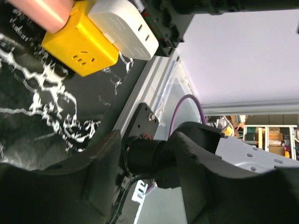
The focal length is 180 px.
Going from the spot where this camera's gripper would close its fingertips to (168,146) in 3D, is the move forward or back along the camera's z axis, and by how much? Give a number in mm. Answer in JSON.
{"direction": "forward", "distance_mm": 89}

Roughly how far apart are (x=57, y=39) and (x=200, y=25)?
0.342 meters

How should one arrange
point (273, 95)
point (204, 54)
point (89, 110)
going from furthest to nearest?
1. point (273, 95)
2. point (204, 54)
3. point (89, 110)

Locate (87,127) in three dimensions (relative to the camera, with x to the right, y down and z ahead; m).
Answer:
(-0.088, 0.020, 0.256)

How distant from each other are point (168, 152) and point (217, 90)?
0.402 meters

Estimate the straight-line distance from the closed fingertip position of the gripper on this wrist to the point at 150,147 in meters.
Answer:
0.132

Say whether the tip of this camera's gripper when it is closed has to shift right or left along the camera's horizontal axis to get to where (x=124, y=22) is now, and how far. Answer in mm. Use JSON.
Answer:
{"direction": "left", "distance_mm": 20}

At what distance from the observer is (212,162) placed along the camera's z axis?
0.086 metres

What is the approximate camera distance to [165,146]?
244mm

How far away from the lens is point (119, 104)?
32.5 centimetres

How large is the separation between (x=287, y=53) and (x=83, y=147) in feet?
1.526

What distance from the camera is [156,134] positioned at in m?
0.399

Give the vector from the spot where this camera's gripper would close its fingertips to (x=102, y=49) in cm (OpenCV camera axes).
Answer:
(-4.5, -8.4, 3.2)

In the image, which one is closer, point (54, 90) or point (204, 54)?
point (54, 90)

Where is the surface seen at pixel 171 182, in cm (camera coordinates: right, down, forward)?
(2.7, 8.8, 23.1)

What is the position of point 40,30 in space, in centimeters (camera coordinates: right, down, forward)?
(-12.6, -9.6, 20.7)

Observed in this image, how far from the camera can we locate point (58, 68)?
0.731 ft

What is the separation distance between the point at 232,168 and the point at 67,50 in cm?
18.9

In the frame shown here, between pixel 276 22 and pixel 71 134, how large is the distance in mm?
431

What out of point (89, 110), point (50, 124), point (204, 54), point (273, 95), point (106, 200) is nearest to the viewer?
point (106, 200)

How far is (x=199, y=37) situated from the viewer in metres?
0.443

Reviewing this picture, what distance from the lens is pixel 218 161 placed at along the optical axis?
8.8cm

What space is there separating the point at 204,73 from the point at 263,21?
0.638 ft

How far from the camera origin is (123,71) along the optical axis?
0.322 m

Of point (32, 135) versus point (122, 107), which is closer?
point (32, 135)

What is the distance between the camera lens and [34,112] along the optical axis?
200 millimetres

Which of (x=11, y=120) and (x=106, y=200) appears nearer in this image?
(x=106, y=200)
